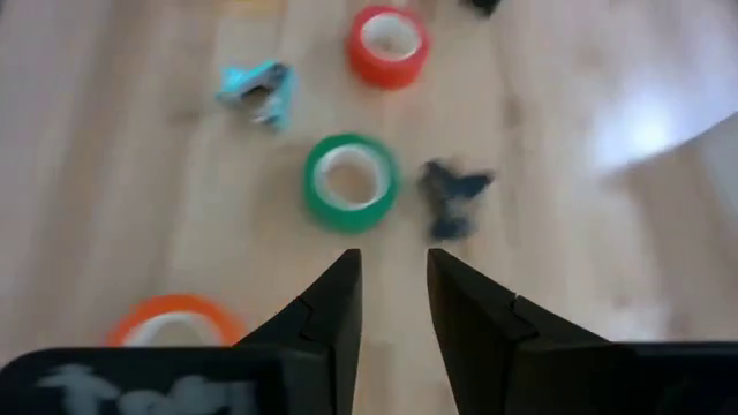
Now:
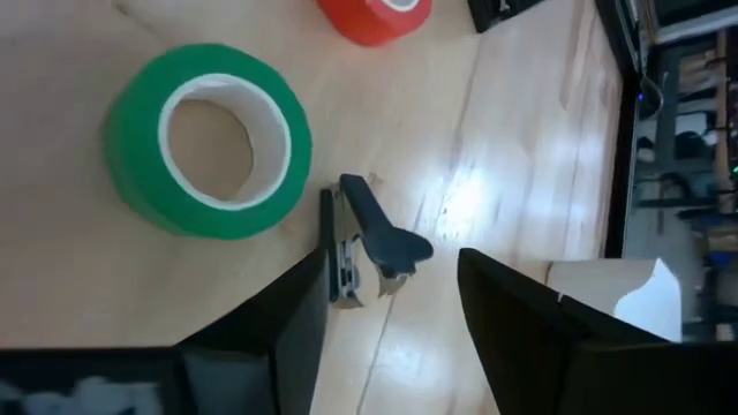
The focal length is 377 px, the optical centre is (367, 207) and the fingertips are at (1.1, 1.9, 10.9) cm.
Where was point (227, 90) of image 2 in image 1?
[338, 156]
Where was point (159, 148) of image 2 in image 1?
[319, 197]
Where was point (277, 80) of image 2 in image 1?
[356, 137]
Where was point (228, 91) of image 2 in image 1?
[339, 156]
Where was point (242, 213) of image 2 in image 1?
[371, 206]
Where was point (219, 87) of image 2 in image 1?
[334, 156]
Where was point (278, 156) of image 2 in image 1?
[374, 173]
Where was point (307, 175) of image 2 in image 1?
[398, 175]
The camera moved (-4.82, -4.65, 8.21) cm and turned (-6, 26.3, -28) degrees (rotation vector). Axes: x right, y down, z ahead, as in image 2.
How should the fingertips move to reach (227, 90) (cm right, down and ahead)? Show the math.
In image 1: (338, 156)
Lens distortion: small
Without the rotation = (338, 156) rotated by (6, -26.3, 28) degrees = (193, 51)
Shift in y = 51 − 90 = -39 px
Pixels from centre = 51 − 207 = -156 px
Depth = (focal length × move down − pixels from centre × move ahead) / shift = (377 × (-4.65) − (-156) × 8.21) / (-39) = (-1753.05 − (-1280.76)) / (-39) = -472.29 / (-39) = 12.1 cm
Right of the camera = (x − centre x) × depth / focal length = (227 − 367) × 12.1 / 377 = -4.5 cm
Down from the camera = (y − centre y) × depth / focal length = (90 − 207) × 12.1 / 377 = -3.8 cm
From the fingertips = (right, down, depth) − fingertips = (-4.5, -3.8, 12.1) − (1.1, 1.9, 10.9) = (-5.6, -5.7, 1.2) cm
Would closing now pinch that exact spot? no
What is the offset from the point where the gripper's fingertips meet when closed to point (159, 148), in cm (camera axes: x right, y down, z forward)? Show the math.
In image 1: (319, 197)
Lens distortion: small
Without the rotation = (319, 197) rotated by (6, -26.3, 28) degrees = (147, 80)
Shift in y = 80 − 148 = -68 px
Pixels from centre = 80 − 207 = -127 px
Depth = (focal length × move down − pixels from centre × move ahead) / shift = (377 × (-4.65) − (-127) × 8.21) / (-68) = (-1753.05 − (-1042.67)) / (-68) = -710.38 / (-68) = 10.4 cm
Right of the camera = (x − centre x) × depth / focal length = (159 − 367) × 10.4 / 377 = -5.7 cm
Down from the camera = (y − centre y) × depth / focal length = (148 − 207) × 10.4 / 377 = -1.6 cm
From the fingertips = (right, down, depth) − fingertips = (-5.7, -1.6, 10.4) − (1.1, 1.9, 10.9) = (-6.8, -3.5, -0.5) cm
Would closing now pinch that exact spot? no
